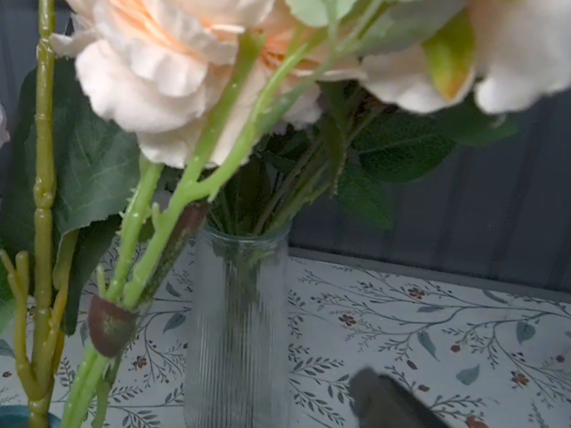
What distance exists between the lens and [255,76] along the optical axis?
0.109m

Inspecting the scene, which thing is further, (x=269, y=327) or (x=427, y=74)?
(x=269, y=327)

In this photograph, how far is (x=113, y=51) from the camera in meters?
0.093

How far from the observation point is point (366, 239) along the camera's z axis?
659 millimetres

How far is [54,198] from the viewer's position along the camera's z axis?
163 millimetres

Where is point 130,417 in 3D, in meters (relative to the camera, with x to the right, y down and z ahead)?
(-0.139, 0.169, 0.441)

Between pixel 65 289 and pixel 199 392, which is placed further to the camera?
pixel 199 392

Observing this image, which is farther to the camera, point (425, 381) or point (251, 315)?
point (425, 381)

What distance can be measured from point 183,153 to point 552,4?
2.98 inches

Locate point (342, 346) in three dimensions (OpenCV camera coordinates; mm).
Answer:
(46, 119, 551)

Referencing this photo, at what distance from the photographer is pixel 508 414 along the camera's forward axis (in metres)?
0.525

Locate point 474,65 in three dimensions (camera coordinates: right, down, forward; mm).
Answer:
(39, -31, 120)

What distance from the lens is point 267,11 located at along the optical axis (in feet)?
0.322

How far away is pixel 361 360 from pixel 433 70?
17.51 inches

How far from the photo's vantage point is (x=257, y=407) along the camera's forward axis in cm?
40.1

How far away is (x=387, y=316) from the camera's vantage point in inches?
23.34

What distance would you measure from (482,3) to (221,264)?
0.264m

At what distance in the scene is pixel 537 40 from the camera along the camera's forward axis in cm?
10.8

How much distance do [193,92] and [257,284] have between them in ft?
0.898

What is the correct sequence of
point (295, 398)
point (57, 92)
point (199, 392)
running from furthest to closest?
point (295, 398), point (199, 392), point (57, 92)

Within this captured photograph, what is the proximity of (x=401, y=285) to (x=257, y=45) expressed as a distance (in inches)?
21.87

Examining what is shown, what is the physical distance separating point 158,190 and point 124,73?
0.143 feet

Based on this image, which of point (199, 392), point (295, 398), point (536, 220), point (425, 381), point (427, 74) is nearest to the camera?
point (427, 74)
